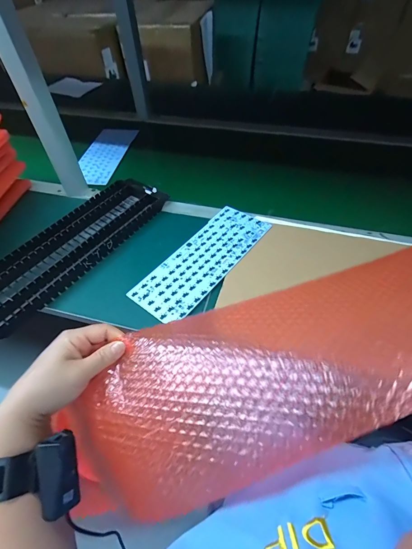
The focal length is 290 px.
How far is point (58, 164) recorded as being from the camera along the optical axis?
2.149 ft

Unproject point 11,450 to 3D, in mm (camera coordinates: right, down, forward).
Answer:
(-183, 165, 272)

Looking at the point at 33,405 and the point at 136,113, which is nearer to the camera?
the point at 33,405

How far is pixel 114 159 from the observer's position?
835 mm

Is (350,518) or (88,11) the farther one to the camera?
(88,11)

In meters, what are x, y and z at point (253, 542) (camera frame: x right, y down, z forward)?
(0.033, 0.188, 0.203)

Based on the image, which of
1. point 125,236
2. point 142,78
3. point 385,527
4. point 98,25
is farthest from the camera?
point 98,25

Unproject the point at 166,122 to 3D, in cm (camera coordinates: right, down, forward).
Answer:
(-12.9, -50.2, 95.4)

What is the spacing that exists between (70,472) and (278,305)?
0.26 meters

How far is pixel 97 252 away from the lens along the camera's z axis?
57.3 cm

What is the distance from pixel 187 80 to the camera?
1422 millimetres

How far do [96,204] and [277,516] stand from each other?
0.63 m

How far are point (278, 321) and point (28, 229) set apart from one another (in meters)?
0.63

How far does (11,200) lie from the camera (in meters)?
0.70

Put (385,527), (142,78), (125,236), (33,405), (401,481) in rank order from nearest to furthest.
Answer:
1. (385,527)
2. (401,481)
3. (33,405)
4. (125,236)
5. (142,78)

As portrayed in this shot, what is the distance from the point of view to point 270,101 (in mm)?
1393

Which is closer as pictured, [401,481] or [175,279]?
[401,481]

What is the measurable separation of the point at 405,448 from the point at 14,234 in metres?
0.78

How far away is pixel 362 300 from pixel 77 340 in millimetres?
360

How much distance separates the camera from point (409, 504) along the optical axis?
0.693ft

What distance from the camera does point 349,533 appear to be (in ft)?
0.63

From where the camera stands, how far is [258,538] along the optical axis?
0.20 meters

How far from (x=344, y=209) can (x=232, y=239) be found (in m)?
0.81
